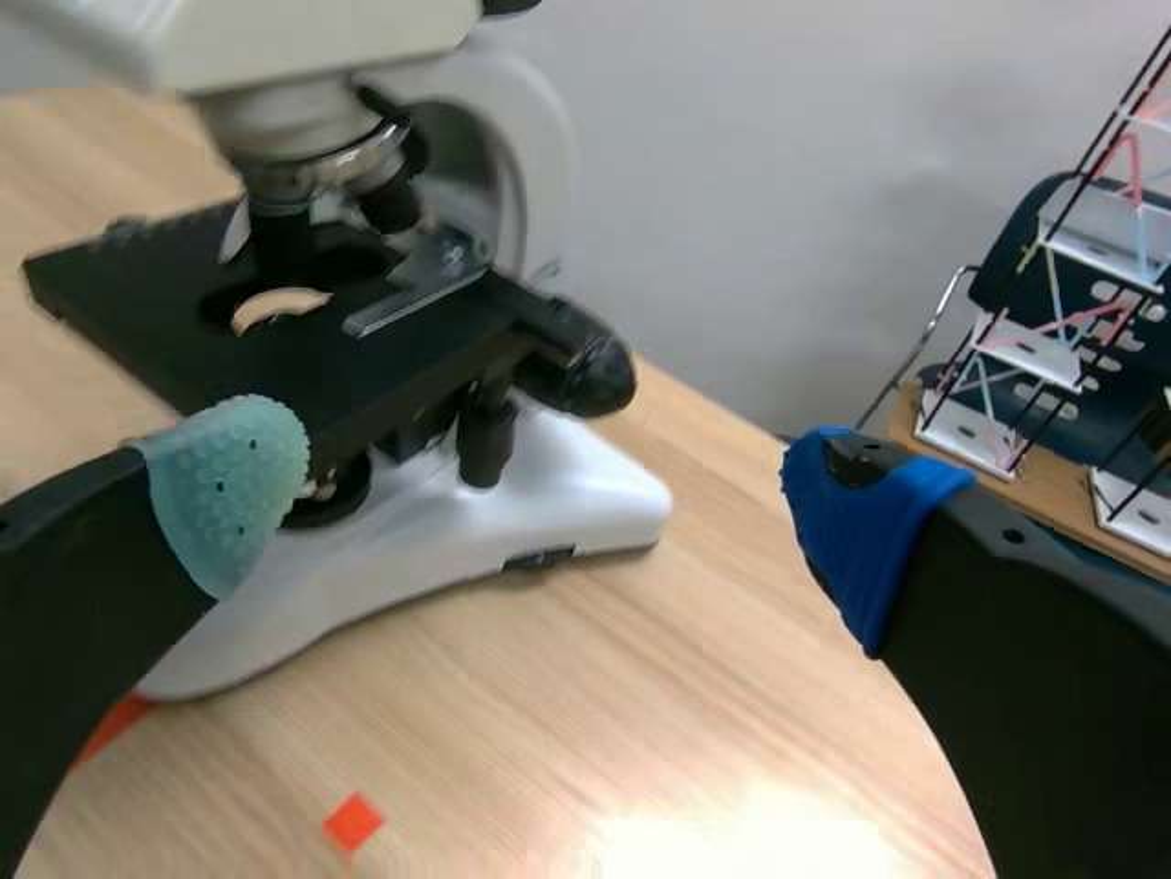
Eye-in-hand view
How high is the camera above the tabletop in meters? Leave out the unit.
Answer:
0.350
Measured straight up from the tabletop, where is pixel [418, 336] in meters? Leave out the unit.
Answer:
0.188
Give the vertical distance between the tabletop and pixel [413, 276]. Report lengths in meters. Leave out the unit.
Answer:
0.189
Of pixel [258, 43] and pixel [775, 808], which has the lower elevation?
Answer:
pixel [775, 808]
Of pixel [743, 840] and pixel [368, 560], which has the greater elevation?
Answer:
pixel [368, 560]
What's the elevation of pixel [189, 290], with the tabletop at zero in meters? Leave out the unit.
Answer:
0.187
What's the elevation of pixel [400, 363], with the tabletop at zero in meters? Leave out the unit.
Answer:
0.188
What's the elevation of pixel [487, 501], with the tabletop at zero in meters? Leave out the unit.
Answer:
0.061
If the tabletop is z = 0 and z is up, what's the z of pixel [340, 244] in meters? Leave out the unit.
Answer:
0.190
